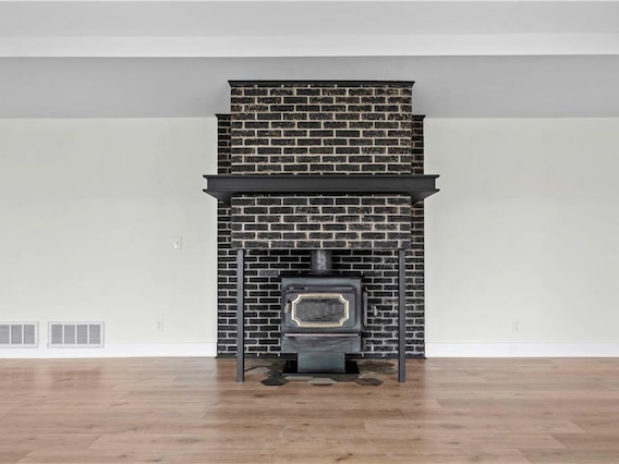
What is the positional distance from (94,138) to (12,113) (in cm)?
78

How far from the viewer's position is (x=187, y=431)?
2.74 m

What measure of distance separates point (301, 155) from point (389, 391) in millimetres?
1959

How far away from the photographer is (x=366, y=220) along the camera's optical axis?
3.77 m

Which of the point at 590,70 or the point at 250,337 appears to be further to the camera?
the point at 250,337

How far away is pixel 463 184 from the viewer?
472cm

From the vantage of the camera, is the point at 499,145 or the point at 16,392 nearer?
the point at 16,392

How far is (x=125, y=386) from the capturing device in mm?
3701

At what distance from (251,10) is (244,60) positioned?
40cm

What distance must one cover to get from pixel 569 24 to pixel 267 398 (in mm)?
3349

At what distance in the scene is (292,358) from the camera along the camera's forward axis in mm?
4495

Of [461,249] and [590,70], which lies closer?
[590,70]

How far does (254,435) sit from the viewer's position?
2.68 m

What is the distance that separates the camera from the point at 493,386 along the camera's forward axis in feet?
11.9

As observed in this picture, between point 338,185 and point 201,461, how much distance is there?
2.08m

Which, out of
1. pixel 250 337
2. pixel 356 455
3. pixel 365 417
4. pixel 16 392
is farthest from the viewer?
pixel 250 337

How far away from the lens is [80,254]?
4.78 metres

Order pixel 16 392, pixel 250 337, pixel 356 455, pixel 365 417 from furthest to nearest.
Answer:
pixel 250 337 > pixel 16 392 > pixel 365 417 > pixel 356 455

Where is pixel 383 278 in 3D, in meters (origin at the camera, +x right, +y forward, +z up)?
(0.72, 4.60, -0.45)

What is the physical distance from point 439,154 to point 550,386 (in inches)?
92.2

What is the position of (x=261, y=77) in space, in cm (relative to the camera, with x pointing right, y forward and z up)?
(-39, 382, 124)

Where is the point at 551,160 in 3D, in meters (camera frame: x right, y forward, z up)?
(2.44, 4.71, 0.72)

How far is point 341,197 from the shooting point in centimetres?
378
